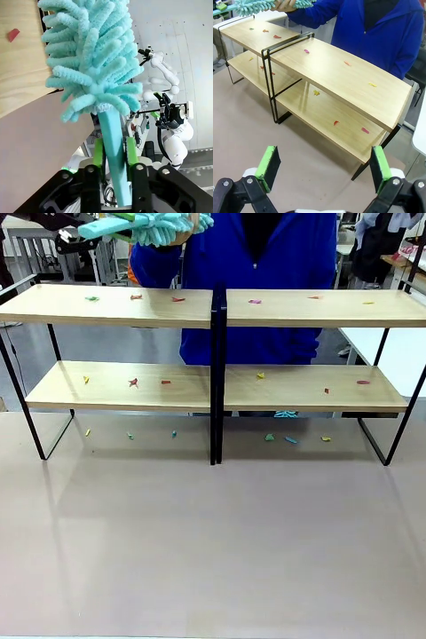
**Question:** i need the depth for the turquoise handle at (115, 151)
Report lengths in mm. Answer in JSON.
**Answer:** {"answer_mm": 128}

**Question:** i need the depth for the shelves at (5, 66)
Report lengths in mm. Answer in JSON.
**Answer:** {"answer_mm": 192}

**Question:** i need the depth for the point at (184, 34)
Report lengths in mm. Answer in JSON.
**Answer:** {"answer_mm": 2784}

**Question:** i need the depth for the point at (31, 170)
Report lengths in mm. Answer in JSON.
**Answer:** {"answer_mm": 566}

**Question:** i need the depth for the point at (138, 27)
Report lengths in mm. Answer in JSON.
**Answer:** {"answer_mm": 3063}

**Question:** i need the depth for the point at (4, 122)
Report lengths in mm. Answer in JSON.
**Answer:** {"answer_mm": 494}

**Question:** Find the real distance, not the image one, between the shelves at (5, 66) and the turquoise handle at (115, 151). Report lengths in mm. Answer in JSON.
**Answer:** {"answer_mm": 188}

